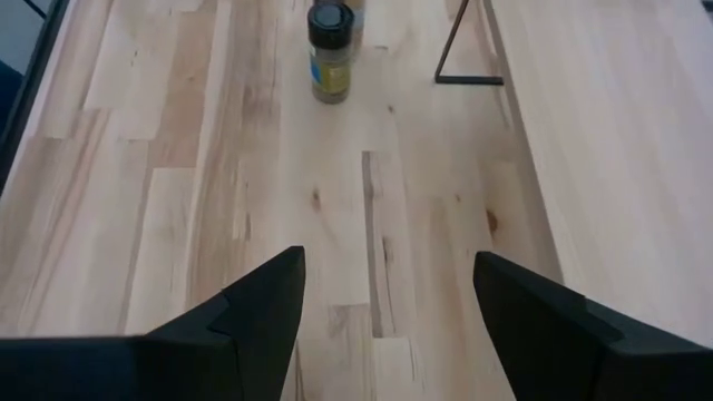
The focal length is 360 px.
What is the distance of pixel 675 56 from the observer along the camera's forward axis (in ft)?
0.960

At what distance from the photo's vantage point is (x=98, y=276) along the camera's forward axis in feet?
1.099

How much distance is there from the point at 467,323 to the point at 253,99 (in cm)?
33.5

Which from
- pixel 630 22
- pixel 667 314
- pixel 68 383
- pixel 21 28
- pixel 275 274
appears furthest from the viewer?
pixel 21 28

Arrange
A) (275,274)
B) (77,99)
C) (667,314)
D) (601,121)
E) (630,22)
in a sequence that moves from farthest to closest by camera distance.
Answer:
(77,99)
(630,22)
(601,121)
(667,314)
(275,274)

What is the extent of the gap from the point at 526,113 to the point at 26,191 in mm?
470

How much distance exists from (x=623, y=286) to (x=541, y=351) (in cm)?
18.7

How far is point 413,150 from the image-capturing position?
0.410m

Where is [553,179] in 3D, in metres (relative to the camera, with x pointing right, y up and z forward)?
(0.131, 0.015, 0.240)

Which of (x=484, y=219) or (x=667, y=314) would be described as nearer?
(x=667, y=314)

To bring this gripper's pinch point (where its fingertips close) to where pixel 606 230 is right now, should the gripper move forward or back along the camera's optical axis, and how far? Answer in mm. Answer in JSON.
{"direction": "forward", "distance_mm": 120}

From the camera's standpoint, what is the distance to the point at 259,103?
0.420 meters

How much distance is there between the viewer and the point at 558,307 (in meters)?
0.070

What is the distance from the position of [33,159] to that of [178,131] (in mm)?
146

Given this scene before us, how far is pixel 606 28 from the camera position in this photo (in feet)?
0.982

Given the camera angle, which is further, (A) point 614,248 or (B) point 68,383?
(A) point 614,248

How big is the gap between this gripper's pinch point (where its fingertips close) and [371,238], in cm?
25.9

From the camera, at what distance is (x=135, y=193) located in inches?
14.49

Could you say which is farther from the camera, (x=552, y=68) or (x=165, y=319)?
(x=165, y=319)

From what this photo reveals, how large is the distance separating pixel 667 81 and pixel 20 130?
0.615 metres

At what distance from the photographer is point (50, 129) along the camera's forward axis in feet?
1.273

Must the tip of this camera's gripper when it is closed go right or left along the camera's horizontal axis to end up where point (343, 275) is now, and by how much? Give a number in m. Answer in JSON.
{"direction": "left", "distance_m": 0.024}

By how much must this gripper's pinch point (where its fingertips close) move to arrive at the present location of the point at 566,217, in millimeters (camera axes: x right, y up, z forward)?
(123, 9, 121)

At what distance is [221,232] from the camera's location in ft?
1.178

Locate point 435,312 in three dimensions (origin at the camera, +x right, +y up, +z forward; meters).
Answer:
(0.074, -0.105, 0.344)

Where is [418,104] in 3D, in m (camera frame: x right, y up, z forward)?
(0.073, 0.118, 0.435)

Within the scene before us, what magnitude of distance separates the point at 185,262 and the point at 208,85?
21.1 cm
